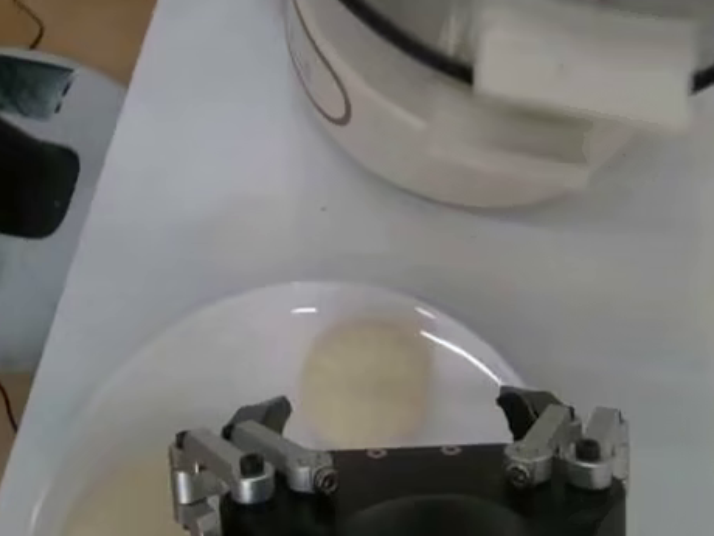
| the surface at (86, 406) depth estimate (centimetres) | 31 |
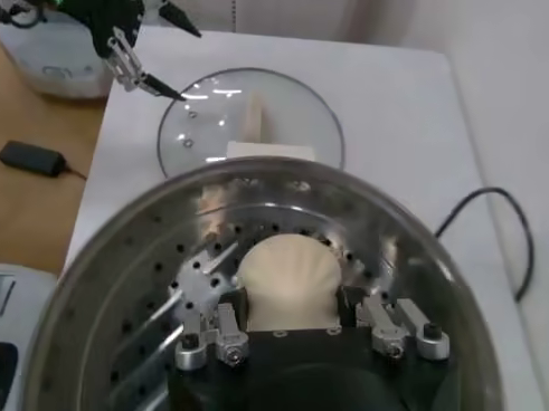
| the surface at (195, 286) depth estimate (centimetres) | 30 |
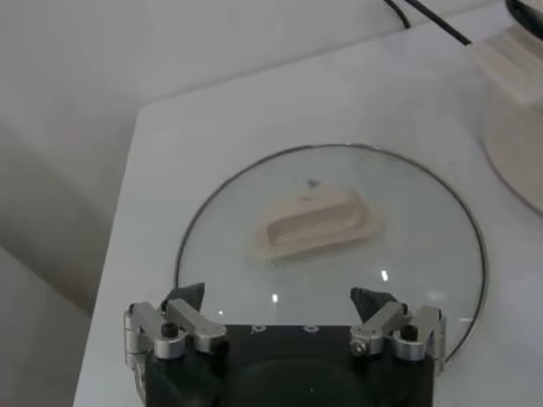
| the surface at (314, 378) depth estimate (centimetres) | 13 |
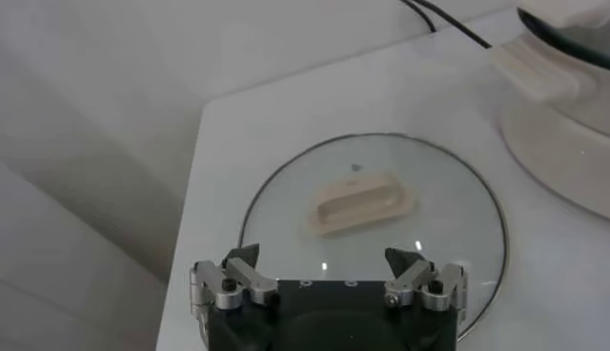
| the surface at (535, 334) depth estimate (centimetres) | 24 |
